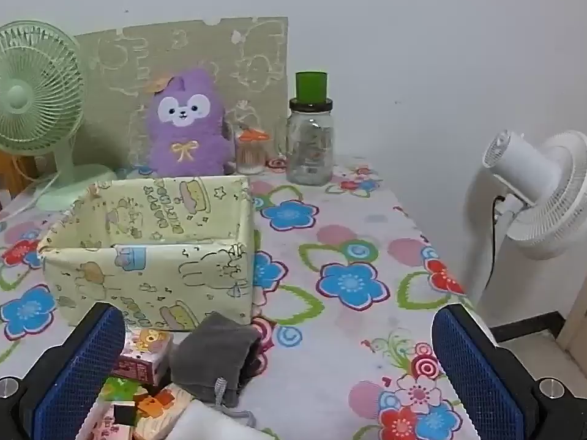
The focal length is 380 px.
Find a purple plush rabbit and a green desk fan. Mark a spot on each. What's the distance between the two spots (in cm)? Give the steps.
Purple plush rabbit: at (186, 113), depth ≈ 61.3 cm
Green desk fan: at (27, 89), depth ≈ 43.9 cm
Difference across the image ≈ 20.8 cm
Depth difference = 61.3 − 43.9 = 17.4 cm
Straight-line distance = √(difference across the image² + depth difference²) = √(20.8² + 17.4²) = 27.1 cm
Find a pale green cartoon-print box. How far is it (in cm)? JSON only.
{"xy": [163, 249], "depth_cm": 29.5}
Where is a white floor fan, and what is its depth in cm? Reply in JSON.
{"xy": [557, 182], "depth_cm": 59.5}
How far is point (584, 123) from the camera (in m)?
0.767
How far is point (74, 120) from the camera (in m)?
0.512
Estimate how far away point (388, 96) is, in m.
0.722
